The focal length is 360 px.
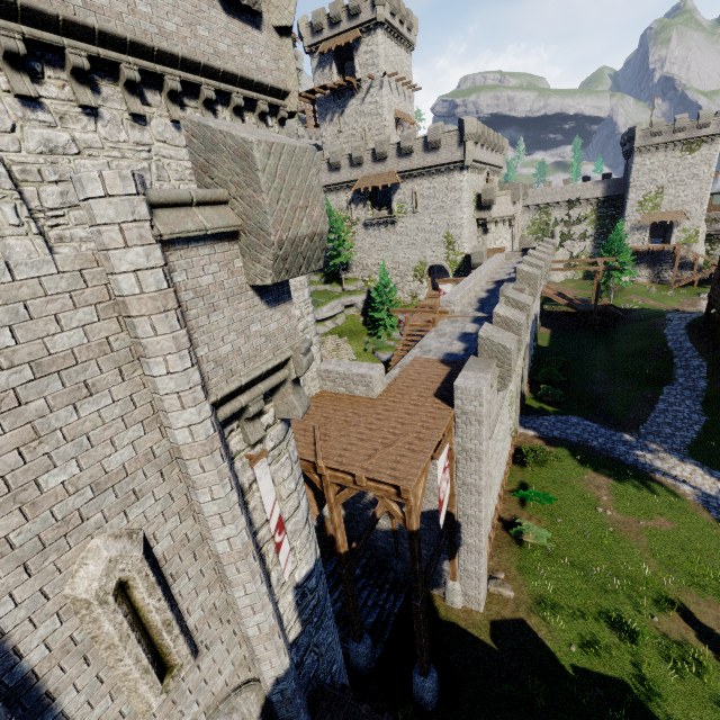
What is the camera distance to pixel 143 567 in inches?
179

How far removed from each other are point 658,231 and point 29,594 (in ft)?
275

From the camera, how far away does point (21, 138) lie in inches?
249

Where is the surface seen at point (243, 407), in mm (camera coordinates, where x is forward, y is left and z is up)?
(5742, 1857, -763)

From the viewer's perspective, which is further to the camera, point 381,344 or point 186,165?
point 381,344

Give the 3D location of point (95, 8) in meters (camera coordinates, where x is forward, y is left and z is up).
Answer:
(6.79, 5.00, 6.63)

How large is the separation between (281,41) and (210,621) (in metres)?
14.8

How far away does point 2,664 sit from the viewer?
3.53m

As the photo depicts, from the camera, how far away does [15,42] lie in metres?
5.93

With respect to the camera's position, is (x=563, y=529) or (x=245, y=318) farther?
(x=563, y=529)

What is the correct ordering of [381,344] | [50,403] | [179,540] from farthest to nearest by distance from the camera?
[381,344]
[179,540]
[50,403]

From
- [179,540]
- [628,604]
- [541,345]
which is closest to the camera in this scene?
[179,540]

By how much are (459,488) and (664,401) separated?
23.9 meters

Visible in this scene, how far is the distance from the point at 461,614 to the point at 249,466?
14354mm

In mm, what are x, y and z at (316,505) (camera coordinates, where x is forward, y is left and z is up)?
(13539, 1629, -5479)

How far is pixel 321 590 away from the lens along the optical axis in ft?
28.8

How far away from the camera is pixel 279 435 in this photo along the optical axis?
22.6 feet

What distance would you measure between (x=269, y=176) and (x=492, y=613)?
18.3m

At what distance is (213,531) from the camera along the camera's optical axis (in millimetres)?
5211

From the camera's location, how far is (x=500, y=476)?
826 inches

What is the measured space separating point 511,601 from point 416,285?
34.4 meters

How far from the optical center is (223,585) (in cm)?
591

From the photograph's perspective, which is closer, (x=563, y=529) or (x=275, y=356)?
(x=275, y=356)
